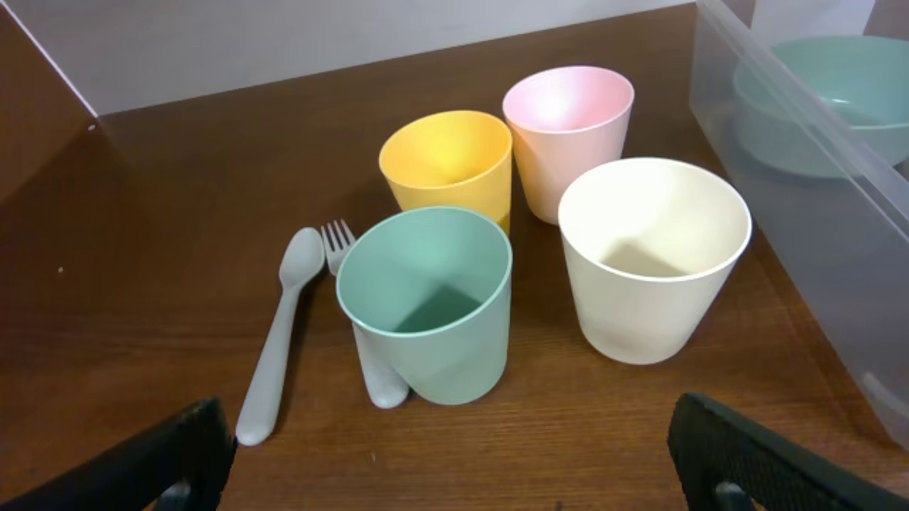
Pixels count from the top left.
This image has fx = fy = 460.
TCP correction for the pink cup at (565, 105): 7 cm right, 3 cm up.
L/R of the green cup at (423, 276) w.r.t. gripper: Left.
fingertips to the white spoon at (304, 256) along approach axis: 23 cm.
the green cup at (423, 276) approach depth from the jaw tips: 15 cm.
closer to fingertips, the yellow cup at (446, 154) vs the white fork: The white fork.
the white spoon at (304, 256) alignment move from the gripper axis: 11 cm left, 7 cm down.
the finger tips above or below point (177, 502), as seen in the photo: Above.
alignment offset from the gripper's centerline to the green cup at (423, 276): 2 cm left, 5 cm down.
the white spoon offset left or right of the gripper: 11 cm left.
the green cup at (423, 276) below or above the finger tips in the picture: Above.
